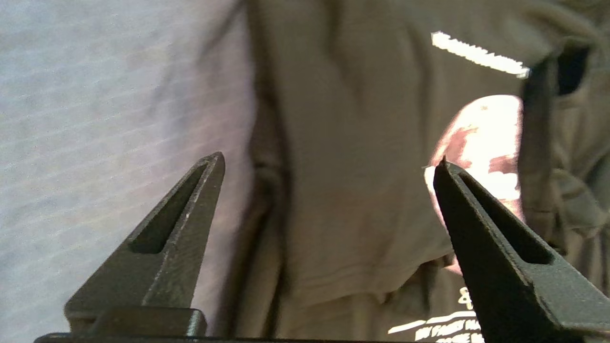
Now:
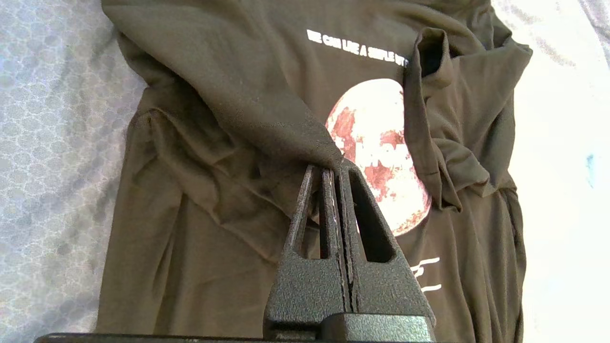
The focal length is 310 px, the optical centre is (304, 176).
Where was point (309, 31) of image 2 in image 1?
[435, 35]
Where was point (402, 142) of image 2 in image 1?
[514, 170]
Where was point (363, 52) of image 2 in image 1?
[489, 62]
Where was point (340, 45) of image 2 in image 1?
[465, 53]
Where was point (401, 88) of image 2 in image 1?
[522, 107]
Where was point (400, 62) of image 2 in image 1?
[525, 73]
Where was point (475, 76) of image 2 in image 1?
[599, 94]
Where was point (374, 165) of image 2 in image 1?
hidden
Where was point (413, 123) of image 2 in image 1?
[533, 150]
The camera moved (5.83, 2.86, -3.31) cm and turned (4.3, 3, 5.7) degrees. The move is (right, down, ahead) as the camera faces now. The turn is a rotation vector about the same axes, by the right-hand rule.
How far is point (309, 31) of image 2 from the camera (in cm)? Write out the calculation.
Match in image 1: (435, 35)
Lens distortion: small
Corrected for the turn = (435, 35) rotated by (-4.3, -3, -5.7) degrees = (400, 54)
Shift in x = 400 - 309 = 91 px
Pixels from centre = 400 - 304 = 96 px
Depth = (focal length × move right - pixels from centre × move ahead) / shift = (310 × 5.83 - 96 × (-3.31)) / 91 = (1807.3 - (-317.76)) / 91 = 2125.06 / 91 = 23.4 cm
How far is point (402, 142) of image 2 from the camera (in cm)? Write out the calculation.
Match in image 1: (514, 170)
Lens distortion: small
Corrected for the turn = (514, 170) rotated by (-4.3, -3, -5.7) degrees = (490, 174)
Shift in x = 490 - 402 = 88 px
Pixels from centre = 490 - 304 = 186 px
Depth = (focal length × move right - pixels from centre × move ahead) / shift = (310 × 5.83 - 186 × (-3.31)) / 88 = (1807.3 - (-615.66)) / 88 = 2422.96 / 88 = 27.5 cm
